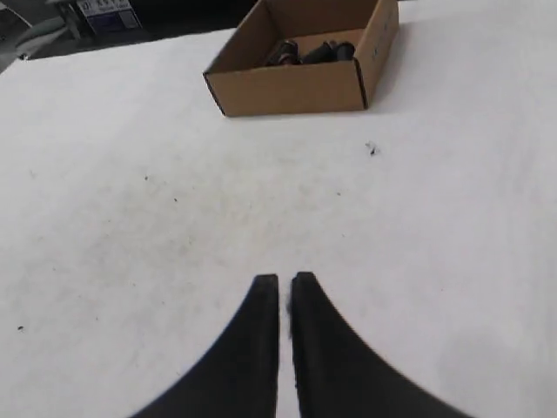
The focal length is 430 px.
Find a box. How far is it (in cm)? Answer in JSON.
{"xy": [246, 87], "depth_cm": 39.8}
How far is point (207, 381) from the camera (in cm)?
7.5
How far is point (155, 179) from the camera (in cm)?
39.6
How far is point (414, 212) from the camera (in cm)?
28.1
